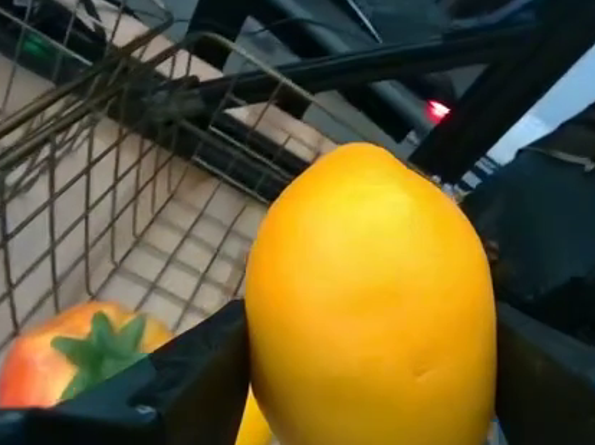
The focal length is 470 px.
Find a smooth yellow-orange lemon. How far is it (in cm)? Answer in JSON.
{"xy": [370, 293], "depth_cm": 8.8}
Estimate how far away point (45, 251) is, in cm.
26.2
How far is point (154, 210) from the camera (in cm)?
33.6
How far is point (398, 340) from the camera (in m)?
0.088
